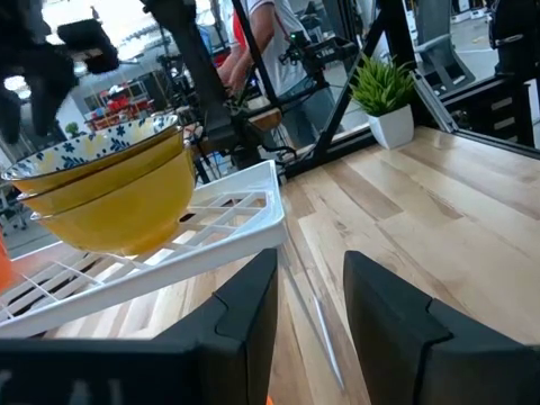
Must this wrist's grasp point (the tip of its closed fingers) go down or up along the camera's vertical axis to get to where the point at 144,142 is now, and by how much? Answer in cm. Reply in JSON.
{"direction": "up", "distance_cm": 5.9}

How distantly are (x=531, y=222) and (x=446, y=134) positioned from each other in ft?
1.17

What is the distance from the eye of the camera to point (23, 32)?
36.0cm

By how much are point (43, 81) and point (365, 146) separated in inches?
23.60

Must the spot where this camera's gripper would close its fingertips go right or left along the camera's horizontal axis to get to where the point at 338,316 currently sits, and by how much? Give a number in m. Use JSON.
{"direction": "right", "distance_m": 0.052}

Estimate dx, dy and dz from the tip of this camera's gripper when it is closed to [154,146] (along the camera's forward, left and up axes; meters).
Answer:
(0.136, 0.091, 0.057)

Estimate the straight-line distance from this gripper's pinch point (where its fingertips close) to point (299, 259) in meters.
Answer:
0.37

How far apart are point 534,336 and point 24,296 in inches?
15.42

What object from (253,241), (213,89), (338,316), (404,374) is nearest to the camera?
(404,374)

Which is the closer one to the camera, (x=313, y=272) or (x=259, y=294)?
(x=259, y=294)

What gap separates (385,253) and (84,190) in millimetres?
311

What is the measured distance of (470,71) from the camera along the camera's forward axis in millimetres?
2410

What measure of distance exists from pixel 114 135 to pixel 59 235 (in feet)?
0.31

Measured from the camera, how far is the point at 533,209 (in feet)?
1.22

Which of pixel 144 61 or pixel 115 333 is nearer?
pixel 115 333

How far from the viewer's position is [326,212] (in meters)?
0.57

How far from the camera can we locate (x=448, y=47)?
242.3 cm

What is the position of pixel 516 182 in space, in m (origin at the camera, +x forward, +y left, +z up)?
(0.428, -0.301, 0.024)

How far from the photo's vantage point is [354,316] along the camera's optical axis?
0.09 m

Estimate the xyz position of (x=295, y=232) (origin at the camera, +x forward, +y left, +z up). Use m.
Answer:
(0.546, -0.038, -0.045)

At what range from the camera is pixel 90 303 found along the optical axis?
0.23 metres

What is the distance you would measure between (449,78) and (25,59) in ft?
8.83

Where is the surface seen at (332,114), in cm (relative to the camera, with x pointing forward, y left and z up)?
(78.0, -13.5, 19.0)

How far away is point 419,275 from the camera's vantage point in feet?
1.14

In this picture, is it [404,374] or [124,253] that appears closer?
[404,374]

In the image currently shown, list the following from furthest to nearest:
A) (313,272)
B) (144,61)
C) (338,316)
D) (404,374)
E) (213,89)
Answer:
1. (144,61)
2. (213,89)
3. (313,272)
4. (338,316)
5. (404,374)

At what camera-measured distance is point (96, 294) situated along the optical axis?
0.23 m
